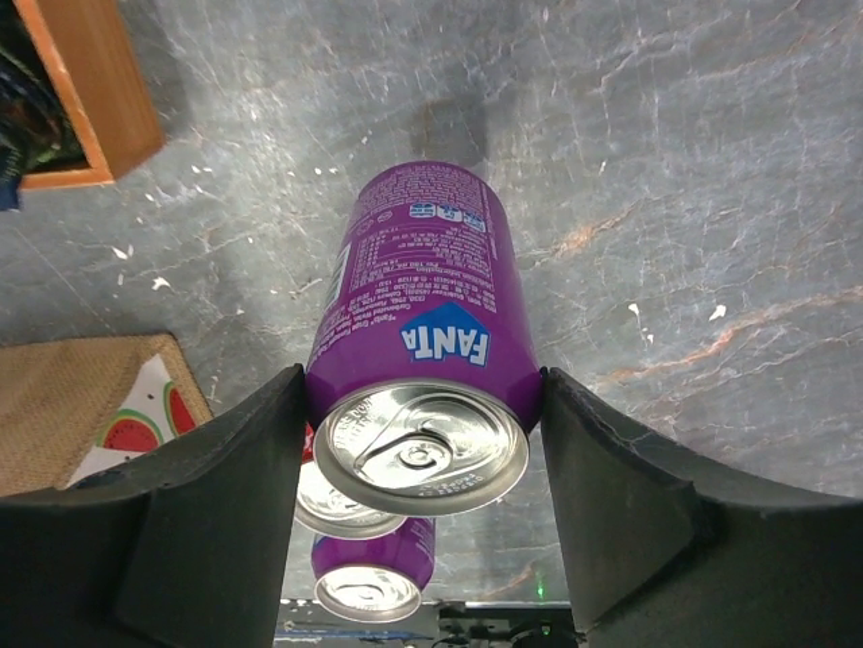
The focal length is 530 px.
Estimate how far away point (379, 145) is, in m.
0.25
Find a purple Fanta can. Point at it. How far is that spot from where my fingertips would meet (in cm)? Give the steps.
Where the fingertips would meet: pixel (424, 385), depth ≈ 14.9 cm
Purple Fanta can: pixel (424, 384), depth ≈ 11.7 cm
Ahead = object depth - fingertip depth = 11.7 - 14.9 = -3.2 cm
Right of the fingertips ≈ 0.0 cm
Down from the fingertips ≈ -0.4 cm
Distance = √(ahead² + right² + down²) = √((-3.2)² + 0.0² + (-0.4)²) = 3.2 cm
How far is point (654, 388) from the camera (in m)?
0.33
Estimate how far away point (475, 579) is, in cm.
46.5
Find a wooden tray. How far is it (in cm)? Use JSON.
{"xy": [78, 37], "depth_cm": 19.6}
